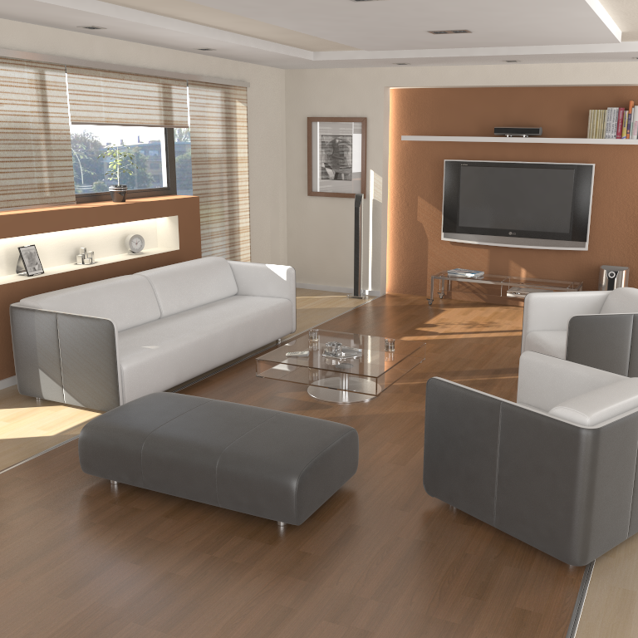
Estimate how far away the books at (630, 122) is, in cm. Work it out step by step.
Opposite edges: (631, 100), (627, 138)
True size ≈ 37.8 cm
Size in the image = sqrt((631 - 627)^2 + (138 - 100)^2) = 38 px
Focal length ≈ 740 px
Distance from the camera = focal length * true size / size in the image = 740 * 37.8 / 38 = 736.1 cm
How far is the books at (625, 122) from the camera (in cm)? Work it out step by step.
Opposite edges: (627, 109), (623, 138)
True size ≈ 28.4 cm
Size in the image = sqrt((627 - 623)^2 + (138 - 109)^2) = 29 px
Distance from the camera = focal length * true size / size in the image = 740 * 28.4 / 29 = 724.7 cm
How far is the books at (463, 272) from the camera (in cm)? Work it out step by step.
Opposite edges: (447, 271), (484, 275)
True size ≈ 40.0 cm
Size in the image = sqrt((484 - 447)^2 + (275 - 271)^2) = 37 px
Distance from the camera = focal length * true size / size in the image = 740 * 40.0 / 37 = 800.0 cm
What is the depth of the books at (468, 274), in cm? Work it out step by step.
Opposite edges: (447, 272), (484, 275)
True size ≈ 40.1 cm
Size in the image = sqrt((484 - 447)^2 + (275 - 272)^2) = 37 px
Distance from the camera = focal length * true size / size in the image = 740 * 40.1 / 37 = 802.0 cm
